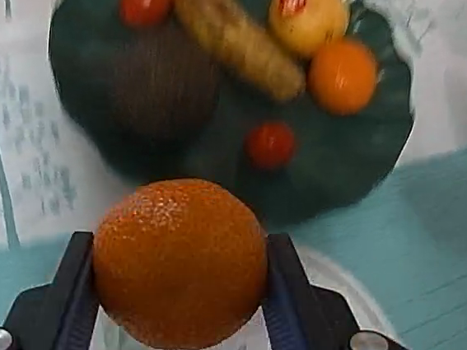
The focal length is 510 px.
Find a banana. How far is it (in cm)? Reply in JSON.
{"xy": [209, 9], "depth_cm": 31.0}
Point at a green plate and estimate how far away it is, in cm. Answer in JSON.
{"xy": [342, 154], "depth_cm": 30.4}
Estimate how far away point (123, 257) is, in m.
0.102
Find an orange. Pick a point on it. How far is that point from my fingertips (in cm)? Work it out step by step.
Where the fingertips would meet: pixel (171, 251), depth ≈ 13.1 cm
Orange: pixel (182, 251), depth ≈ 10.1 cm
Ahead = object depth - fingertip depth = 10.1 - 13.1 = -3.0 cm
Right of the fingertips ≈ 0.2 cm
Down from the fingertips ≈ -0.8 cm
Distance = sqrt(ahead^2 + right^2 + down^2) = sqrt((-3.0)^2 + 0.2^2 + (-0.8)^2) = 3.1 cm
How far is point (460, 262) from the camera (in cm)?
28.5
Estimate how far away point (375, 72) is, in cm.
31.1
